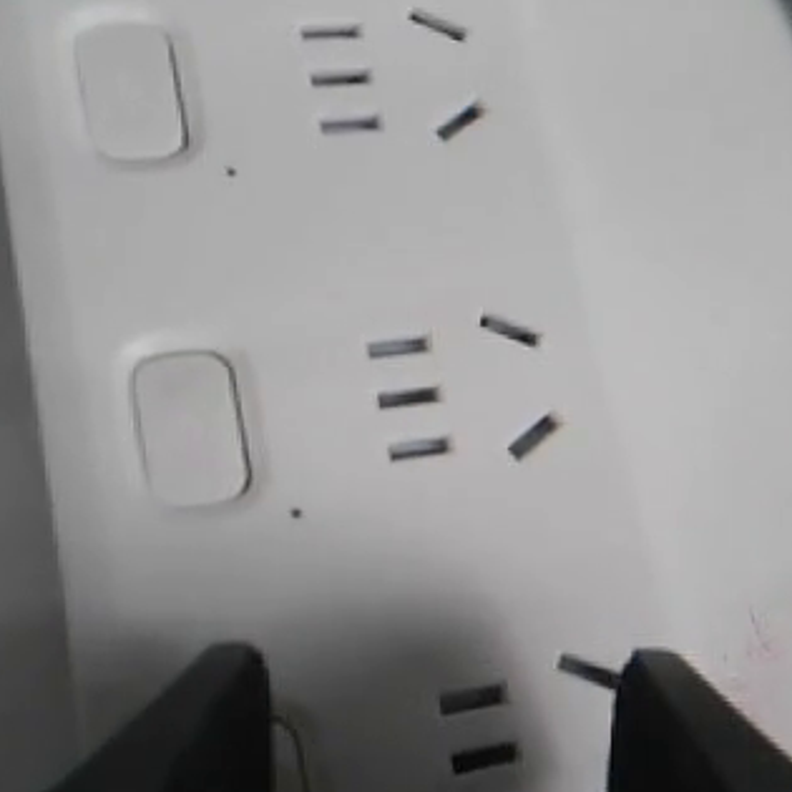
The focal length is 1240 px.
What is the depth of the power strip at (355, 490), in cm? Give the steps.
Actual span ≈ 6.5 cm
Edge pixels: (58, 533), (615, 453)
Span in pixels = sqrt((615 - 58)^2 + (533 - 453)^2) = 563 px
Distance = focal length * actual span / span in pixels = 1240 * 6.5 / 563 = 14.3 cm
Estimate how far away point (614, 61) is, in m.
0.20
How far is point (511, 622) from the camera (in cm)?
14.1
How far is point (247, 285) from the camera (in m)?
0.14
